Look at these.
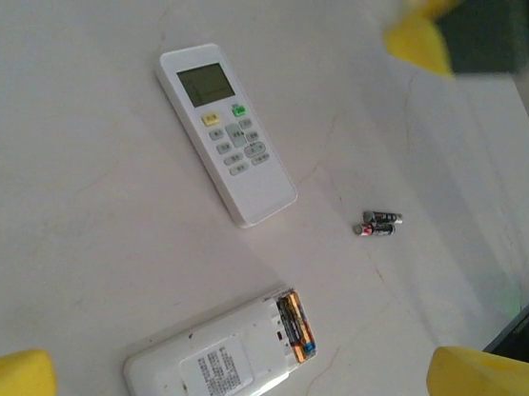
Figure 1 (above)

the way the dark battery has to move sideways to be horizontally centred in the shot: left.
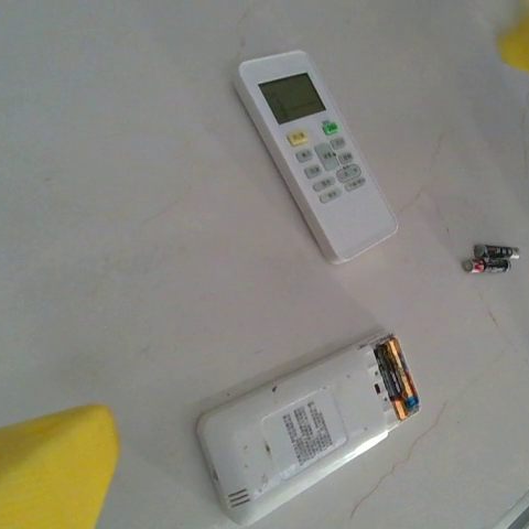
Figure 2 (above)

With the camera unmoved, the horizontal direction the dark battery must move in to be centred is left.
